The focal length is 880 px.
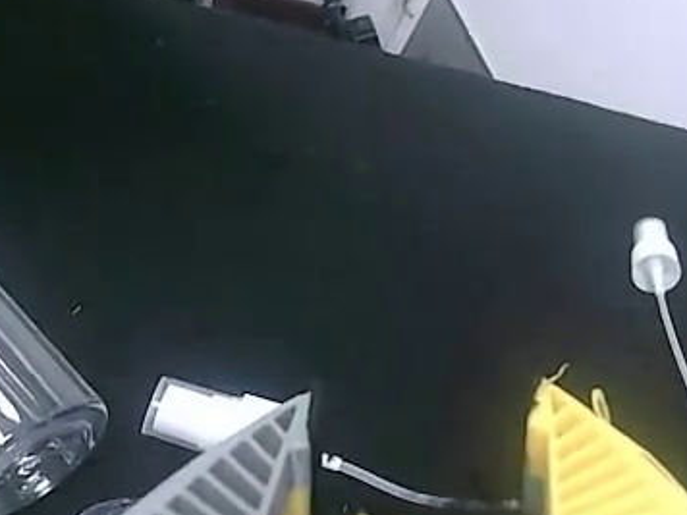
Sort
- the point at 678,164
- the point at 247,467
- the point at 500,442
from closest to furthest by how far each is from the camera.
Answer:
the point at 247,467, the point at 500,442, the point at 678,164

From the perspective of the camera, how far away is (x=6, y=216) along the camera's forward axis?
0.307m

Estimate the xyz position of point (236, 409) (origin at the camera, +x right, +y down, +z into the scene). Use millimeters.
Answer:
(-33, 48, 277)

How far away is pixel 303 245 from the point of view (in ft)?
1.152

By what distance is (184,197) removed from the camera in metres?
0.345

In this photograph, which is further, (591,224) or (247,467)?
(591,224)

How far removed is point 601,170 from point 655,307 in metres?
0.106

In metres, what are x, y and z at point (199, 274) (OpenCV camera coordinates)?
(-0.051, 0.006, 0.319)

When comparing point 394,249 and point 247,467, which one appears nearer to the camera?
point 247,467

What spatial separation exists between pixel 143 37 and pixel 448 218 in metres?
0.162

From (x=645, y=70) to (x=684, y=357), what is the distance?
0.704 m

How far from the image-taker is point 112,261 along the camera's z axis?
12.17 inches

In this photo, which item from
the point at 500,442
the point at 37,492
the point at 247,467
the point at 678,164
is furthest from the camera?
the point at 678,164

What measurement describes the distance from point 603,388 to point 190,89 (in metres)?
0.221

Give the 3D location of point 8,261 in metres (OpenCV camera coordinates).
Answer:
(-0.107, 0.001, 0.293)

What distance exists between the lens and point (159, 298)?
305 millimetres

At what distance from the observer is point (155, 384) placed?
0.917 feet

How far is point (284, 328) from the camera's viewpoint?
0.316 metres

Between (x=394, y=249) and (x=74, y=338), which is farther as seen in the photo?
(x=394, y=249)

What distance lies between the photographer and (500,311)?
36.8 centimetres

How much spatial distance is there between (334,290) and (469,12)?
3.773 feet

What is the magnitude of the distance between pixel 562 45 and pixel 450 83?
0.738 meters

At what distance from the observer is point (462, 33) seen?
1418 mm
